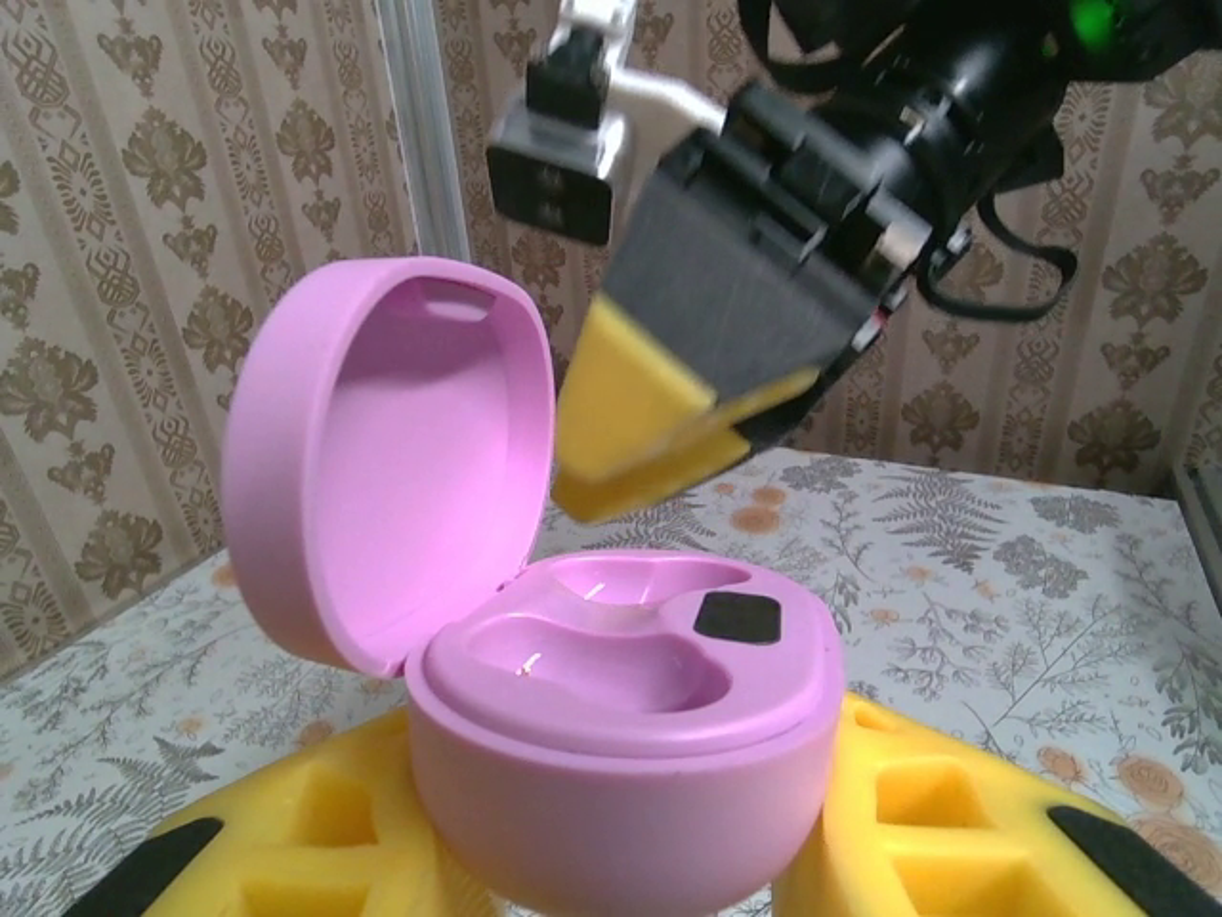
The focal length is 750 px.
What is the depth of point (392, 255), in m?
0.798
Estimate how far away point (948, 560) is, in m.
0.533
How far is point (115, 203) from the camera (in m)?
0.539
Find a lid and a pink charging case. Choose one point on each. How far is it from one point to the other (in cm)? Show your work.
Lid: at (388, 469), depth ≈ 8.5 cm
Pink charging case: at (579, 663), depth ≈ 7.2 cm
Offset across the image ≈ 2.9 cm
Depth offset = 8.5 - 7.2 = 1.3 cm
Distance = √(offset across the image² + depth offset²) = √(2.9² + 1.3²) = 3.2 cm
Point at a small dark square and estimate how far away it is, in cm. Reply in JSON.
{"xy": [732, 616], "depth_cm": 7.5}
